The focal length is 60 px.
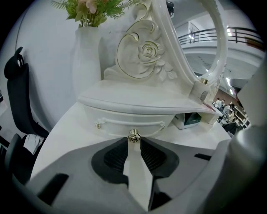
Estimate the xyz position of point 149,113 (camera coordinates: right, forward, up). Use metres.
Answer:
(0.026, 0.100, -0.012)

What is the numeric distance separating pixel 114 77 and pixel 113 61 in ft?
0.166

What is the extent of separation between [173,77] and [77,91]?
32.7 centimetres

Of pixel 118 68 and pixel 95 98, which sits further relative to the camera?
pixel 118 68

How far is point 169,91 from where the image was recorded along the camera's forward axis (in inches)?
8.61

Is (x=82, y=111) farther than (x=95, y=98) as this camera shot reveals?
Yes

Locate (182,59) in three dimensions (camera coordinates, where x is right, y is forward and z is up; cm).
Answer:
(16.5, 14.8, 15.7)

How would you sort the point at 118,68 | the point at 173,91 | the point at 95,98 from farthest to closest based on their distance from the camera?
the point at 173,91, the point at 118,68, the point at 95,98

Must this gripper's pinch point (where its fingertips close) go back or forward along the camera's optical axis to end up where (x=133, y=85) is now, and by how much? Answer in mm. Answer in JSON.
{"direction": "forward", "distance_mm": 67}

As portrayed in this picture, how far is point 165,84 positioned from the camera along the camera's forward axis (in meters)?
0.213

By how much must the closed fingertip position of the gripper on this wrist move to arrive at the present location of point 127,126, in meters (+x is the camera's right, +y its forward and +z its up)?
(-0.019, -0.002, 0.019)

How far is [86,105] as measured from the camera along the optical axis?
8.6 cm

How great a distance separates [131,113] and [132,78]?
134 mm

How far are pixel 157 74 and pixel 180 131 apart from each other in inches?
8.22

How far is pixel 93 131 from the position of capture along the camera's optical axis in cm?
14.1

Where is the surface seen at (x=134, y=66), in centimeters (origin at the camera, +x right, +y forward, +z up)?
(0.4, 16.8, 12.0)

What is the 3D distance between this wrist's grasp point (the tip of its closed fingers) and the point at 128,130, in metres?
0.020

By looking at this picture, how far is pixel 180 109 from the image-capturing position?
0.358ft

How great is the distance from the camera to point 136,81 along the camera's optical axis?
0.195 meters

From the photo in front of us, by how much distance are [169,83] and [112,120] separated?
23.1cm

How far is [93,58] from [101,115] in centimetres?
16.2

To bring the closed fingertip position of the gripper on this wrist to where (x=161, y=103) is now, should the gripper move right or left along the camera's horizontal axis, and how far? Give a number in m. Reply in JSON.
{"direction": "right", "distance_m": 0.041}

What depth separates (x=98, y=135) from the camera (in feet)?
0.464

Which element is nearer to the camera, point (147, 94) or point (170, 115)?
point (170, 115)

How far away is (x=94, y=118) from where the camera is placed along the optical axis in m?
0.110

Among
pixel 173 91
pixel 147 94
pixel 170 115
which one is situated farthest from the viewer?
pixel 173 91

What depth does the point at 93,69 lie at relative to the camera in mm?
147
